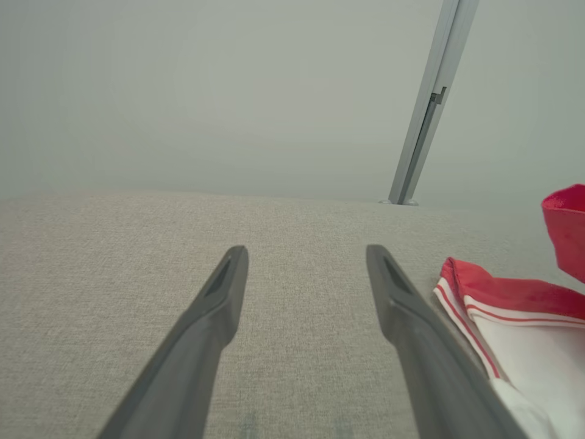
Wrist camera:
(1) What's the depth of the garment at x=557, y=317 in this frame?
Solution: 209 millimetres
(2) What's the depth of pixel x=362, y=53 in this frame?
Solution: 583 millimetres
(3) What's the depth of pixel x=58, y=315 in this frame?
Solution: 210 millimetres
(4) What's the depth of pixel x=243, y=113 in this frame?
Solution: 639 millimetres
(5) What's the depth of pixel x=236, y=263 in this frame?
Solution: 93 millimetres
